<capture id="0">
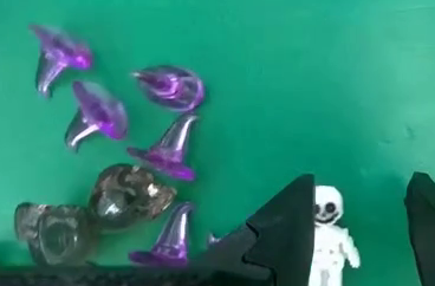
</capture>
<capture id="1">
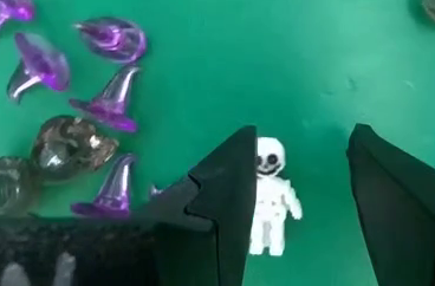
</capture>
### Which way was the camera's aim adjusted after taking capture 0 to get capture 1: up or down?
down

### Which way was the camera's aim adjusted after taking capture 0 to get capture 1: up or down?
down

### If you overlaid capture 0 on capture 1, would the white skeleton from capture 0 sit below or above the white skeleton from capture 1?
below

